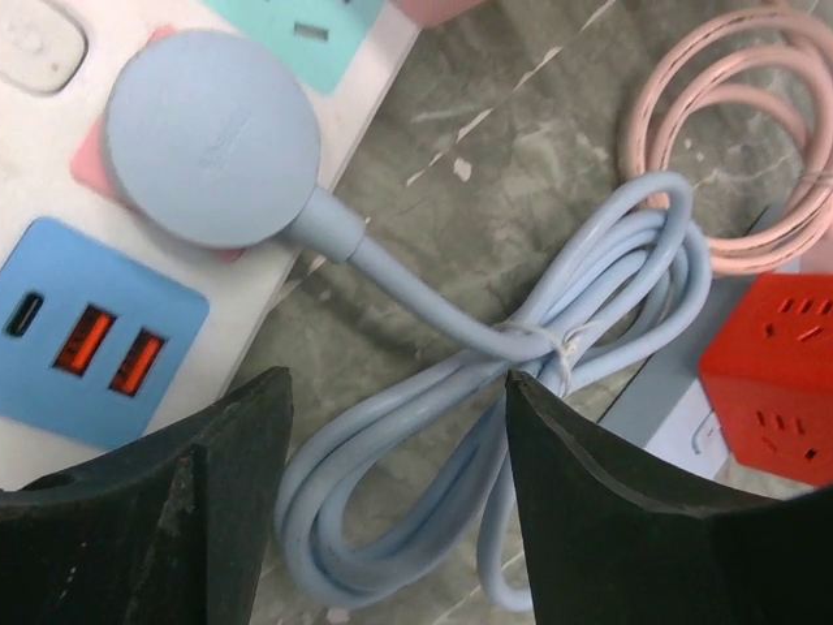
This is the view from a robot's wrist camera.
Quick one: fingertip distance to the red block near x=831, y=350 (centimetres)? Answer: 14.5 centimetres
